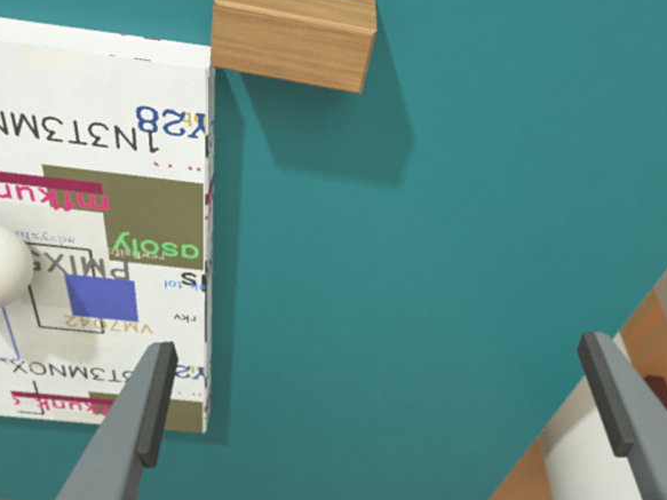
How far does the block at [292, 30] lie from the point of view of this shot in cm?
20.8 cm
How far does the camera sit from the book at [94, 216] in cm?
28.2 cm
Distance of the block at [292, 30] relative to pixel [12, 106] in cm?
11.4 cm
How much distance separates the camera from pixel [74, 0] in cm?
23.4 cm
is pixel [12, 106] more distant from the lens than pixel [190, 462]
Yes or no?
no
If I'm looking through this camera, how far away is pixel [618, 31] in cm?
23.7 cm
